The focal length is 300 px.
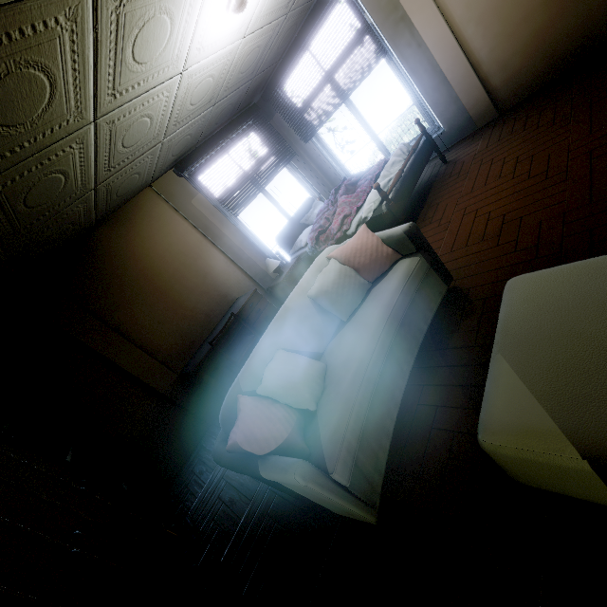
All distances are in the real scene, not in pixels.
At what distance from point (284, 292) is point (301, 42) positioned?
3.75 meters

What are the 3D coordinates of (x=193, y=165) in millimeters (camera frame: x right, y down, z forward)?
(-1677, -2094, 4605)

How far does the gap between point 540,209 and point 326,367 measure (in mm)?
2072

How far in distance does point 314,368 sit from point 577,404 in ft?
4.32

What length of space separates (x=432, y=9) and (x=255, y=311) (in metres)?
4.43

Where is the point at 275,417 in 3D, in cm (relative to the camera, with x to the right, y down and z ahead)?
(-16, 65, 172)

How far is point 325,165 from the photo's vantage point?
20.3 feet

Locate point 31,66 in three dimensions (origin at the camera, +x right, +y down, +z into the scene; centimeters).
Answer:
(-138, -120, 154)

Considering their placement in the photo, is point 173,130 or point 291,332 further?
point 173,130

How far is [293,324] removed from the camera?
2271 millimetres

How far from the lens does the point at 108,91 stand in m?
2.15

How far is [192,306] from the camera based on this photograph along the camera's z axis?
4410 mm

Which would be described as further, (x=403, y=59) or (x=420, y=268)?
(x=403, y=59)

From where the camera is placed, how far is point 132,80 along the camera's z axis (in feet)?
7.45

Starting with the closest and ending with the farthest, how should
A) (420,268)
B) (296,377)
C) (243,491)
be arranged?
(296,377), (420,268), (243,491)

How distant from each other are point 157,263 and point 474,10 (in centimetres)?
508

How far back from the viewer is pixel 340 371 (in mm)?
1970

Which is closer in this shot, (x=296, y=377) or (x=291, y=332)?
(x=296, y=377)

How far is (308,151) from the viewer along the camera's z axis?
6.12 m

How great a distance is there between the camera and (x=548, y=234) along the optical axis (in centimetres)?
213

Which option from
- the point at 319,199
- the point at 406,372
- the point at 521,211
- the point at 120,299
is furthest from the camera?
the point at 319,199

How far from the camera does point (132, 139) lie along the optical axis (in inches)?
116

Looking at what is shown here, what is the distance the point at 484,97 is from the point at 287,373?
474cm
